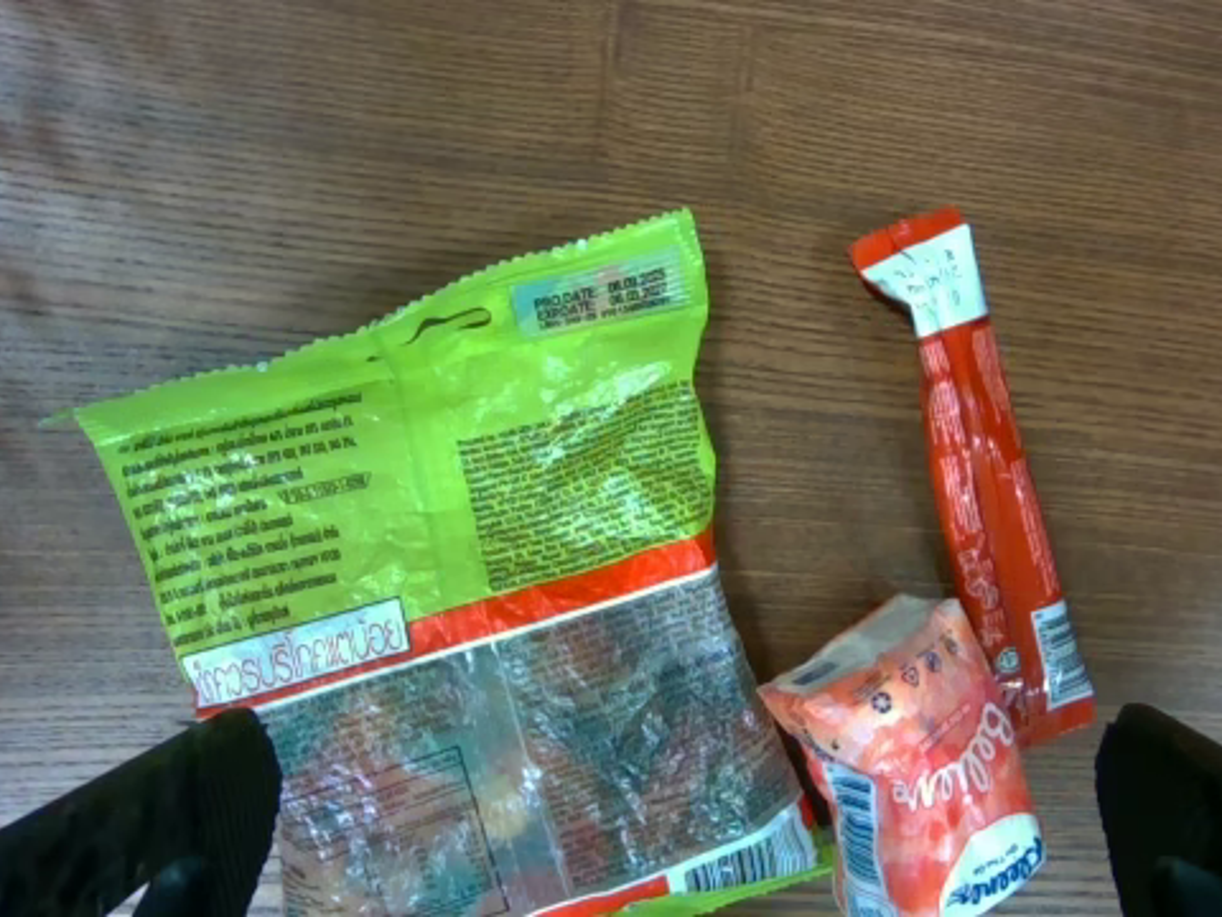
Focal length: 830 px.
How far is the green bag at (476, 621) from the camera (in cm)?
18.2
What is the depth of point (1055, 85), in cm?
24.0
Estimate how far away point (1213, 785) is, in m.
0.075
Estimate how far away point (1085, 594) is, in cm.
24.3
